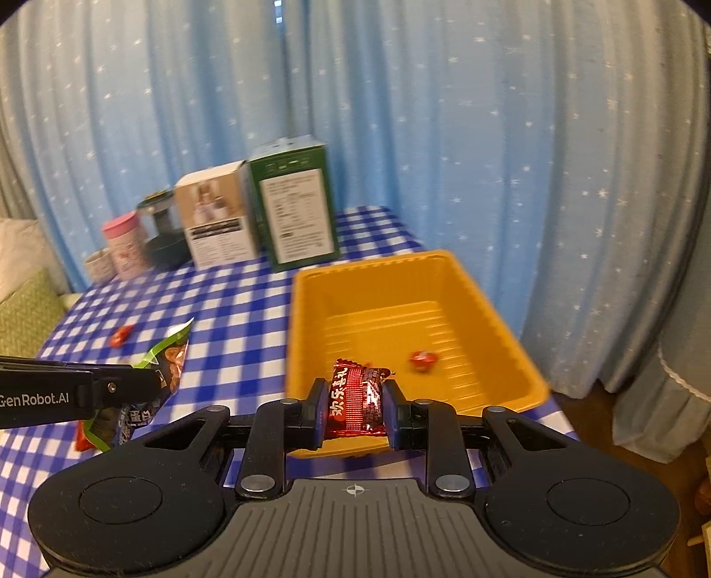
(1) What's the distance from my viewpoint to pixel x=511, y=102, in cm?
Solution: 64.2
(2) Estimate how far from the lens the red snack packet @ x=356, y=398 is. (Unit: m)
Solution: 0.135
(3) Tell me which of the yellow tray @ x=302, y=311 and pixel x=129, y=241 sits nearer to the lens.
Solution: yellow tray @ x=302, y=311
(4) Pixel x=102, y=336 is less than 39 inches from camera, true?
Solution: yep
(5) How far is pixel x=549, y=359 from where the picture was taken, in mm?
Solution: 1060
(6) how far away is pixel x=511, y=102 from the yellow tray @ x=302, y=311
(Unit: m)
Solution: 0.730
